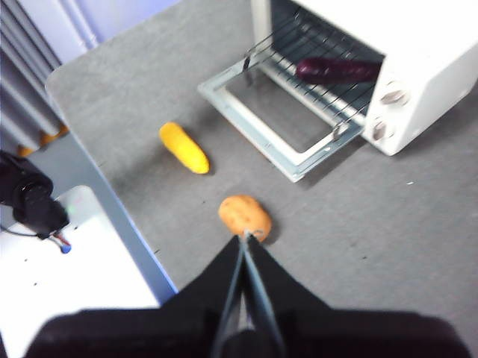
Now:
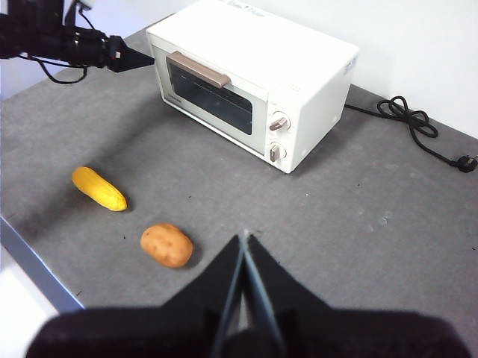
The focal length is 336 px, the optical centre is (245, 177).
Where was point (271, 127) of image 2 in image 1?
[382, 101]
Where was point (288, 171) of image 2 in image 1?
[391, 154]
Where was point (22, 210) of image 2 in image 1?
[112, 159]
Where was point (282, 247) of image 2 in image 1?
[371, 241]
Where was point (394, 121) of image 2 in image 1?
out of view
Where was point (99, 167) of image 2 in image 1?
[186, 124]
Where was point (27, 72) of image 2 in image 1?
[126, 11]
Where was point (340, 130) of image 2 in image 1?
[465, 107]
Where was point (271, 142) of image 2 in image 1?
[376, 118]
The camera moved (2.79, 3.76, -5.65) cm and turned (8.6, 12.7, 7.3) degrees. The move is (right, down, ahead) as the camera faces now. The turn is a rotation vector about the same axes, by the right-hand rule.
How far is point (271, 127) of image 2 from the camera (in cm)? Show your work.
Match in image 1: (382, 101)
Lens distortion: small
With the camera's turn undone = (382, 101) rotated by (-8.6, -12.7, -7.3) degrees = (292, 145)
Parallax in x = 292 - 271 = 21 px
Pixels from centre = 292 - 245 = 47 px
Depth = (focal length * move right - pixels from centre * move ahead) / parallax = (336 * 2.79 - 47 * (-5.65)) / 21 = (937.44 - (-265.55)) / 21 = 1202.99 / 21 = 57.3 cm
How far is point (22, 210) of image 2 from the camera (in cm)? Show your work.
Match in image 1: (112, 159)
Lens distortion: small
With the camera's turn undone = (112, 159) rotated by (-8.6, -12.7, -7.3) degrees = (16, 235)
Parallax in y = 235 - 210 = 25 px
Pixels from centre = 235 - 177 = 58 px
Depth = (focal length * move down - pixels from centre * move ahead) / parallax = (336 * 3.76 - 58 * (-5.65)) / 25 = (1263.36 - (-327.7)) / 25 = 1591.06 / 25 = 63.6 cm
